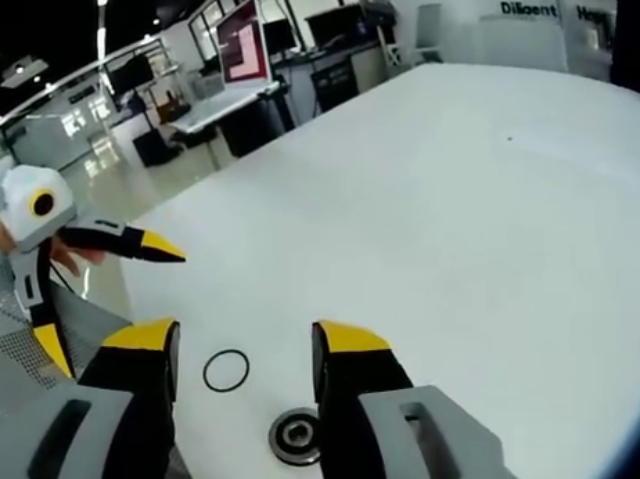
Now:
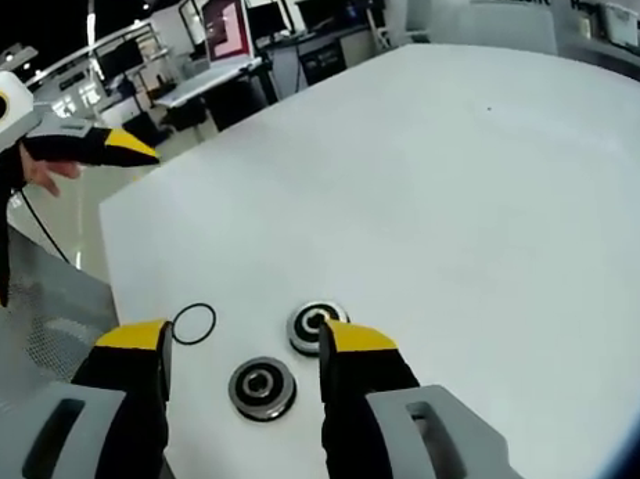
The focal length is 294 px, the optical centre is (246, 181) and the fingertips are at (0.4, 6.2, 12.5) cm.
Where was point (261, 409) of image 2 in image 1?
[300, 456]
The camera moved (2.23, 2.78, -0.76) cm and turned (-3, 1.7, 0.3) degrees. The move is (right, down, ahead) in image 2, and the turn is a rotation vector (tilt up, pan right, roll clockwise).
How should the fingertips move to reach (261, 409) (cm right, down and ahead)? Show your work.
In image 1: (300, 456)
Lens distortion: too large to triangulate
Depth ≈ 13.5 cm
Right of the camera ≈ 0.9 cm
Down from the camera ≈ 13.5 cm
Offset = (right, down, depth) - fingertips = (0.9, 13.5, 13.5) - (0.4, 6.2, 12.5) = (0.5, 7.3, 1.0) cm
Is that point where the fingertips would close? no
